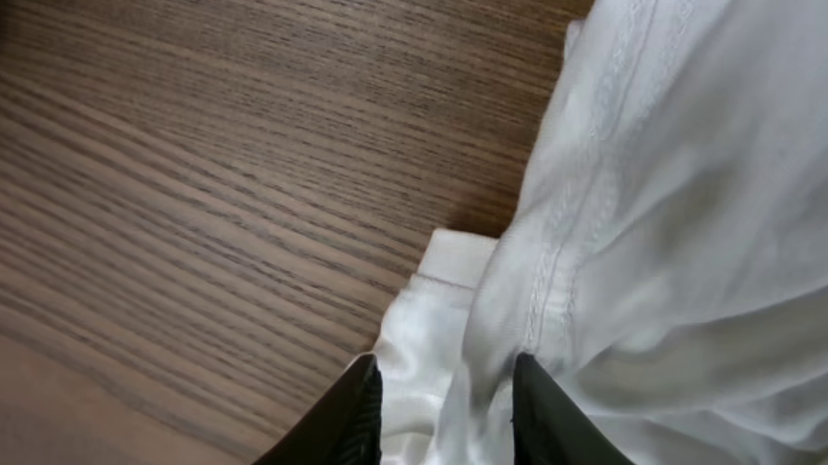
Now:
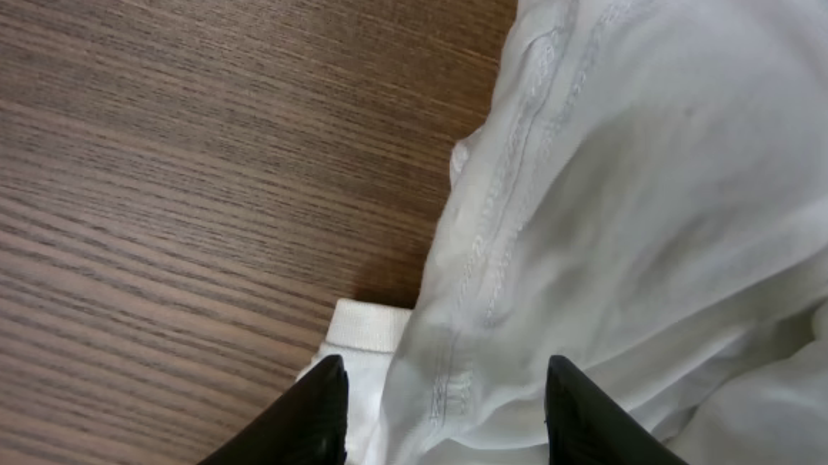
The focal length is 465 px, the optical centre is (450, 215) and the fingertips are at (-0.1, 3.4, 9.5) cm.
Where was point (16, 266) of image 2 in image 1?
[176, 210]
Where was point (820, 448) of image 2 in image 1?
out of view
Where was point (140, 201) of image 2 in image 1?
[285, 147]
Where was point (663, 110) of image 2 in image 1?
out of view
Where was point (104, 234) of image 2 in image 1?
[253, 182]
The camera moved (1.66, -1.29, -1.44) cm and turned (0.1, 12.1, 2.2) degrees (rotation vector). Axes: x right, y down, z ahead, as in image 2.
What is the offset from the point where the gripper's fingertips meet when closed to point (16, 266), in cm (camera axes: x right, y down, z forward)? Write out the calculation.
In image 1: (176, 210)
Lens distortion: small
Corrected for the turn = (176, 210) rotated by (-0.1, -12.1, -2.2) degrees = (22, 224)
Disparity in y = 224 - 266 = -42 px
Pixels from centre = 224 - 215 = 9 px
Depth = (focal length * move down - pixels from centre * move ahead) / disparity = (465 * (-1.29) - 9 * (-1.44)) / (-42) = (-599.85 - (-12.96)) / (-42) = -586.89 / (-42) = 14.0 cm
Right of the camera = (x - centre x) * depth / focal length = (16 - 450) * 14.0 / 465 = -13.1 cm
Down from the camera = (y - centre y) * depth / focal length = (266 - 215) * 14.0 / 465 = 1.5 cm
From the fingertips = (right, down, depth) - fingertips = (-13.1, 1.5, 14.0) - (-0.1, 3.4, 9.5) = (-13.0, -1.9, 4.5) cm
Between the fingers? no
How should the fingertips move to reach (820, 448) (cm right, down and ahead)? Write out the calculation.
In image 1: out of view, so can't triangulate
Estimated depth: about 14.1 cm
Right of the camera: about 11.4 cm
Down from the camera: about 7.2 cm
From the fingertips = (right, down, depth) - fingertips = (11.4, 7.2, 14.1) - (-0.1, 3.4, 9.5) = (11.5, 3.8, 4.6) cm
Between the fingers? no
